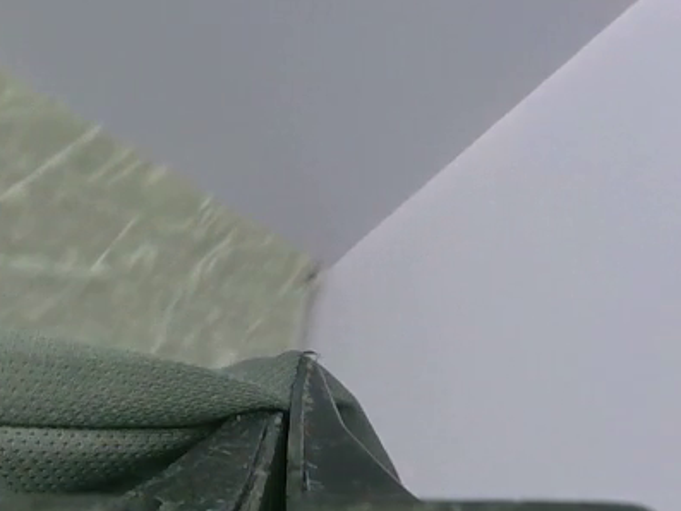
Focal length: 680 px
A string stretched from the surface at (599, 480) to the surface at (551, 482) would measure 3.8 centimetres.
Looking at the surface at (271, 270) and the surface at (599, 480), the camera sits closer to the surface at (599, 480).
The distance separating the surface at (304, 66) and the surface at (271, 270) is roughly 27.0 centimetres.
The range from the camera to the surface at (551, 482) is 45.1 centimetres.
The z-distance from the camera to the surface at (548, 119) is 69.3 centimetres.
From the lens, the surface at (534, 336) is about 54.1 centimetres away.
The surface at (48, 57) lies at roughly 78.1 centimetres from the camera.
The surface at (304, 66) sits 75.9 centimetres from the camera.
